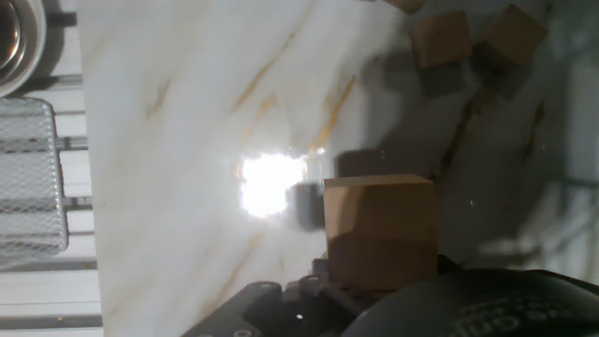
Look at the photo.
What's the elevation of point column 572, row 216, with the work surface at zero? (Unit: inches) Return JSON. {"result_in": 0.0}
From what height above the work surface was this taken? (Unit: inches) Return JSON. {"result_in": 12.1}
